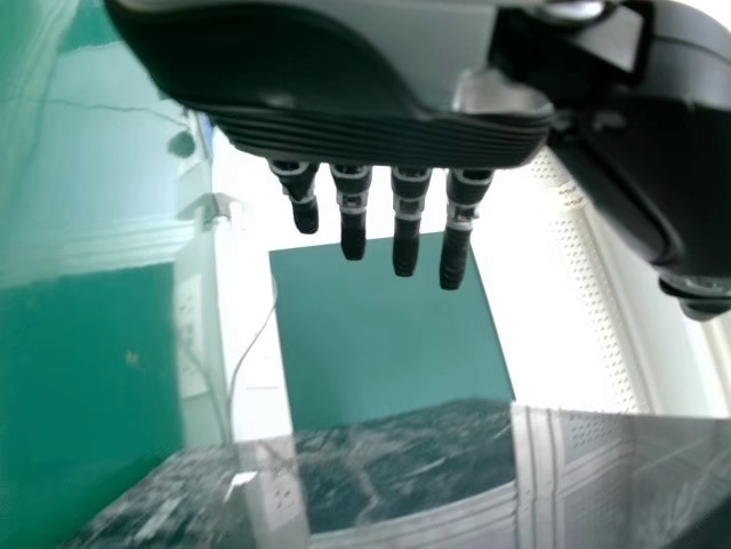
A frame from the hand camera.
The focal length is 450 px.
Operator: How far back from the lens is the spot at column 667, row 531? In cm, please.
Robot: 8.8
